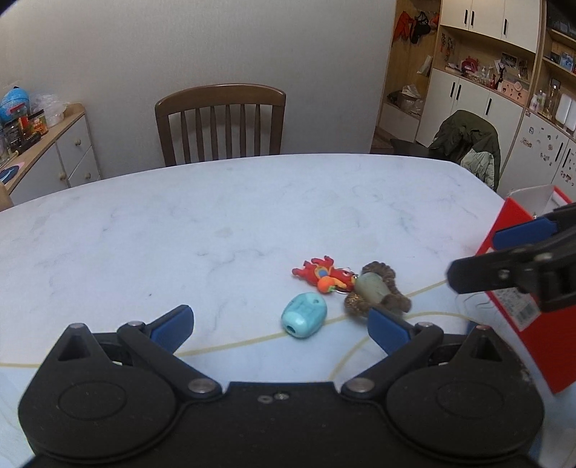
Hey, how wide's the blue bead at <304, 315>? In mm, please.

Around 39 millimeters.

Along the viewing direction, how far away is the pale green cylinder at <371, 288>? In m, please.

Around 0.212 meters.

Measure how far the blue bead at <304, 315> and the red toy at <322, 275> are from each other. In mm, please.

Around 51 millimeters.

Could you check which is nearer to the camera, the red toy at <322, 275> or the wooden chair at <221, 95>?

The red toy.

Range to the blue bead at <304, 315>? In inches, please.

Around 7.7 inches.

